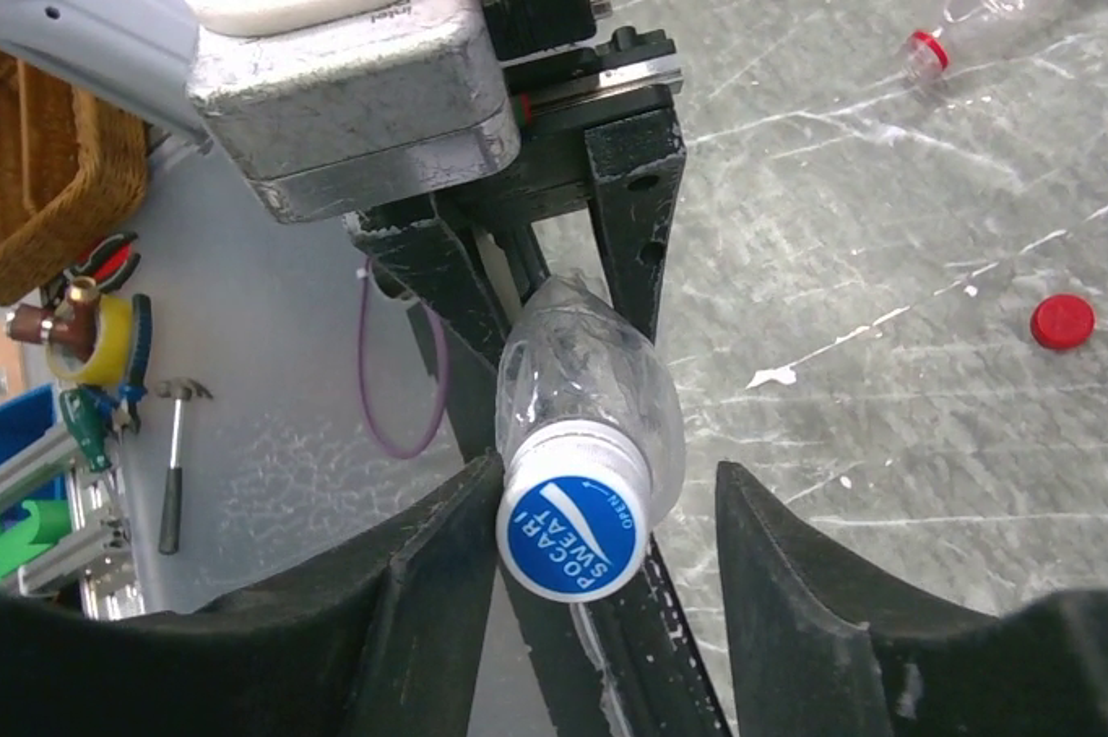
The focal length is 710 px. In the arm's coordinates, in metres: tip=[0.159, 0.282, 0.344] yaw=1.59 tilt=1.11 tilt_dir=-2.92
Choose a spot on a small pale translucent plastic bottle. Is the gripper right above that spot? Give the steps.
Small pale translucent plastic bottle: at (590, 422)
Going straight down, the gripper lands at: (607, 474)
Error right in the image ≈ 0.000 m
Error up in the image ≈ 0.009 m
Image right, in the arm's axes = (cos(yaw), sin(yaw)) = (cos(1.59), sin(1.59)) = (-0.019, 1.000)
Image up, in the arm's axes = (-sin(yaw), cos(yaw)) = (-1.000, -0.019)
Move = error right · image right + error up · image up = 0.000 · (-0.019, 1.000) + 0.009 · (-1.000, -0.019) = (-0.009, 0.000) m
Target = tip + move = (0.159, 0.282) + (-0.009, 0.000) = (0.150, 0.282) m
Distance to move = √((-0.009)² + 0.000²) = 0.009 m
Lined up (within 0.02 m)? 0.009 < 0.02, so yes
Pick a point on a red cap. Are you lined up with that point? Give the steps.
Red cap: at (1064, 317)
Going straight down, the gripper lands at: (607, 474)
Error right in the image ≈ 0.142 m
Error up in the image ≈ 0.110 m
Image right, in the arm's axes = (cos(yaw), sin(yaw)) = (cos(1.59), sin(1.59)) = (-0.019, 1.000)
Image up, in the arm's axes = (-sin(yaw), cos(yaw)) = (-1.000, -0.019)
Move = error right · image right + error up · image up = 0.142 · (-0.019, 1.000) + 0.110 · (-1.000, -0.019) = (-0.113, 0.140) m
Target = tip + move = (0.159, 0.282) + (-0.113, 0.140) = (0.046, 0.422) m
Distance to move = √((-0.113)² + 0.140²) = 0.180 m
Lined up (within 0.02 m)? 0.180 ≥ 0.02, so no
